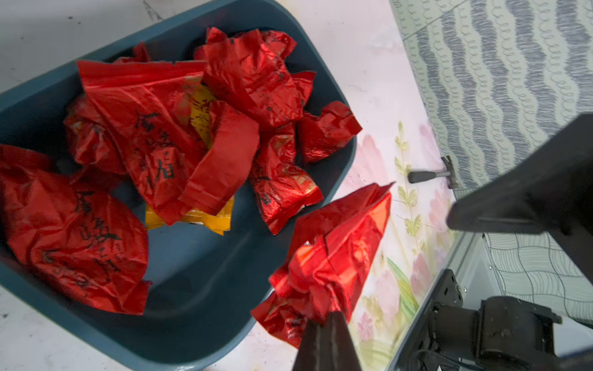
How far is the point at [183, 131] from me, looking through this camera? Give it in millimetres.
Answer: It's about 167 mm away.
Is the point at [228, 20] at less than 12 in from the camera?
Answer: Yes.
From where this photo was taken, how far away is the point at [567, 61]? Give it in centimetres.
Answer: Estimated at 39.1 cm.
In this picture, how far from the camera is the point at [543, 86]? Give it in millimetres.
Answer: 426 mm from the camera.
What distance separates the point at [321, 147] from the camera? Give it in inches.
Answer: Approximately 9.7 in.
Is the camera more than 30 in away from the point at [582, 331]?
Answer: No.
